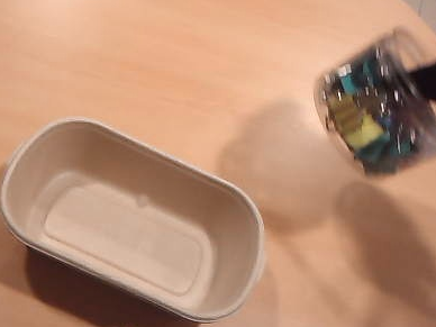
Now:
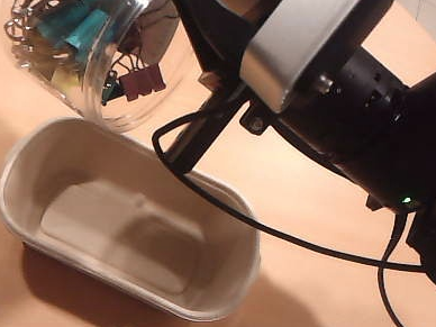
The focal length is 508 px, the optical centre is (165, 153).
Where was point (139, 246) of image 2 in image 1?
[142, 247]
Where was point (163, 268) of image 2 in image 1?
[166, 268]
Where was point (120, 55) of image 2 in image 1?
moved
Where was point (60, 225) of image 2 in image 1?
[62, 227]
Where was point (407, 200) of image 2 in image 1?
moved
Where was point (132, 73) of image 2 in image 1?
moved
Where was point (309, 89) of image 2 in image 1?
moved
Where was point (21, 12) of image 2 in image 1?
moved
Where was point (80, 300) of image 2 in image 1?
[83, 302]
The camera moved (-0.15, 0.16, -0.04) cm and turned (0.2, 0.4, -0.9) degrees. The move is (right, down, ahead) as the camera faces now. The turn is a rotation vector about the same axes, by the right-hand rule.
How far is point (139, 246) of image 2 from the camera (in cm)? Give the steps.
Same point in image 1: (142, 247)
Lens distortion: small
With the camera's turn undone = (142, 247) rotated by (-0.2, -0.4, 0.9) degrees = (137, 248)
Disparity in x = 137 − 139 = -2 px, too small to triangulate
Depth by eye ≈ 39.5 cm
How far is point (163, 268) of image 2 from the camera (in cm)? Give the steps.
Same point in image 1: (166, 268)
Lens distortion: small
With the camera's turn undone = (166, 268) rotated by (-0.2, -0.4, 0.9) degrees = (161, 270)
Disparity in x = 161 − 163 = -2 px, too small to triangulate
Depth by eye ≈ 39.0 cm
